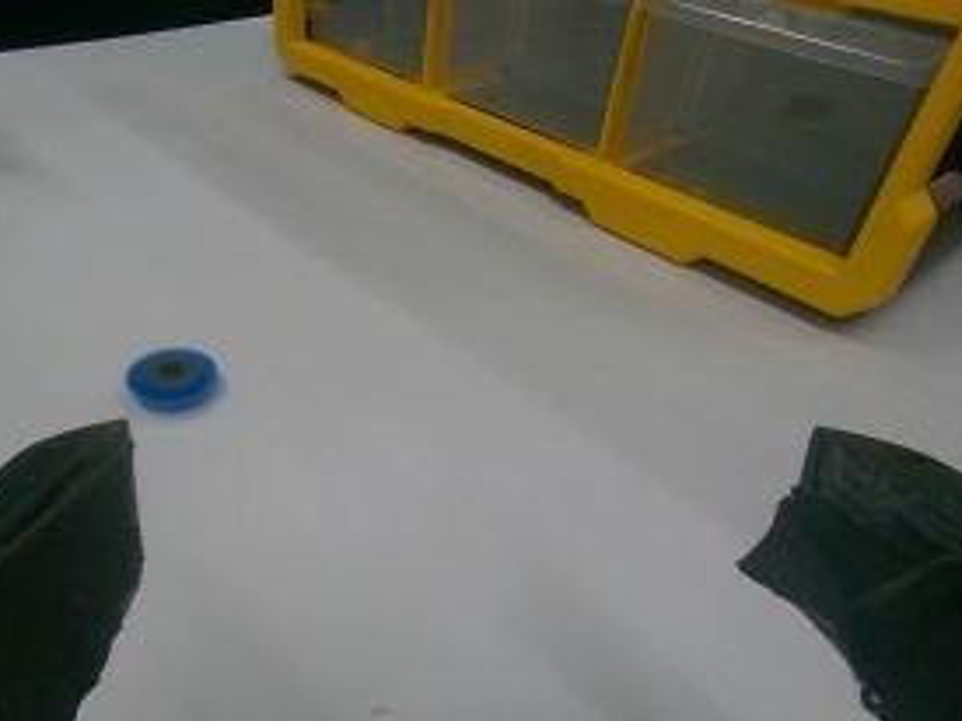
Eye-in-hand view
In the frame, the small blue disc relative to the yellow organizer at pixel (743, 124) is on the left.
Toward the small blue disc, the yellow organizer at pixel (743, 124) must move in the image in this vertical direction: down.
